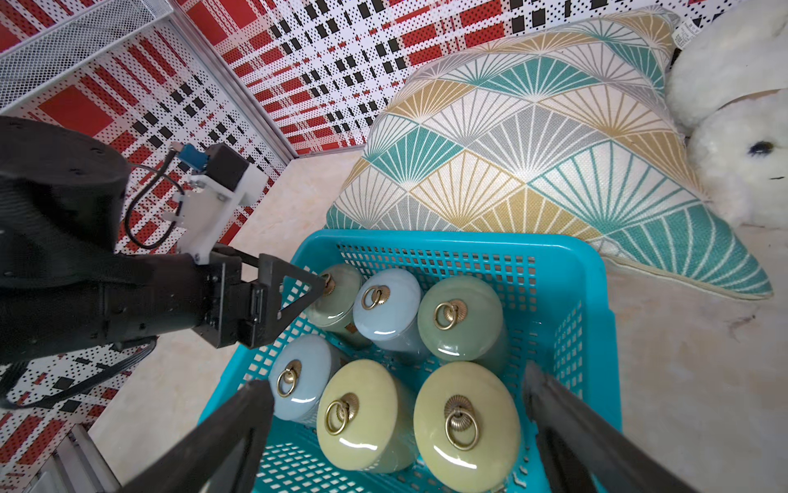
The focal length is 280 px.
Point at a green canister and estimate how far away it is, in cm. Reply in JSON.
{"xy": [461, 310], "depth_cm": 25.3}
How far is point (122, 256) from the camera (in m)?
0.182
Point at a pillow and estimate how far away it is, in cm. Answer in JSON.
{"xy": [526, 136], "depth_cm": 26.4}
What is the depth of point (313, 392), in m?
0.272
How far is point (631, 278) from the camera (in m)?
0.302
